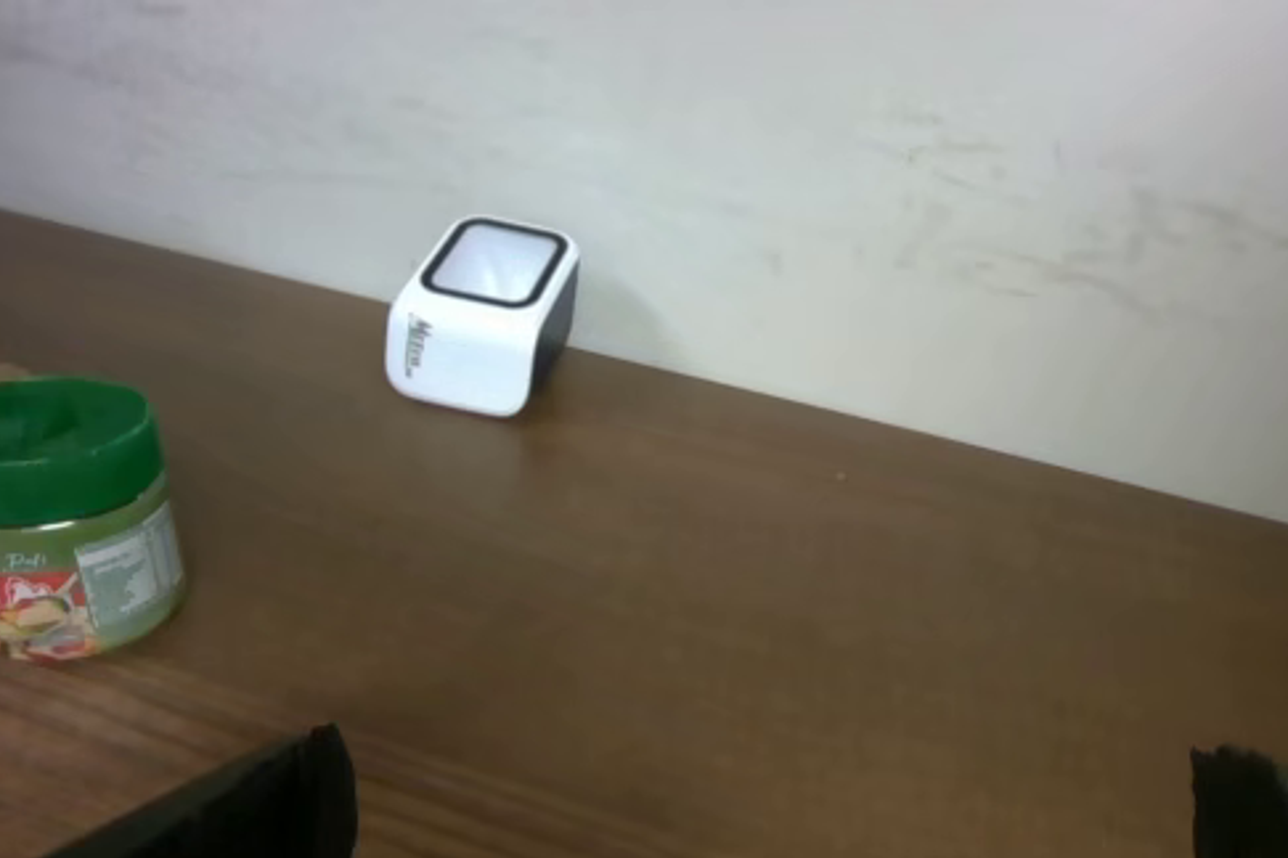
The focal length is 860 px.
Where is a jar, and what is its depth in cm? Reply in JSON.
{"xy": [41, 485], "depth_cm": 27.3}
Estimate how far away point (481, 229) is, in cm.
56.8
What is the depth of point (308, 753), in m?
0.091
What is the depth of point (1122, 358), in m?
0.588
